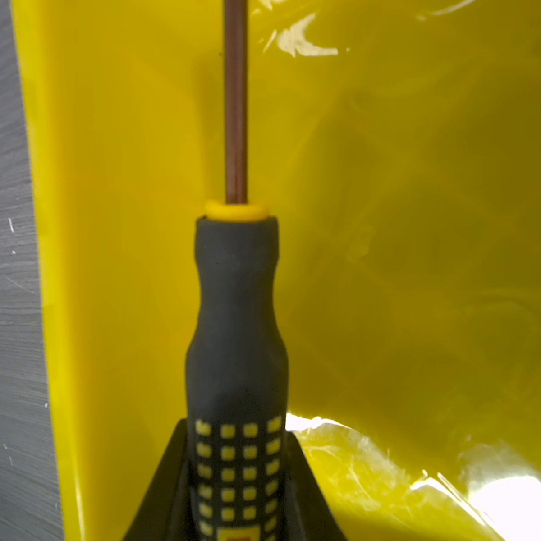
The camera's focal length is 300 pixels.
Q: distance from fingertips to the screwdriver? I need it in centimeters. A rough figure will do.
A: 3
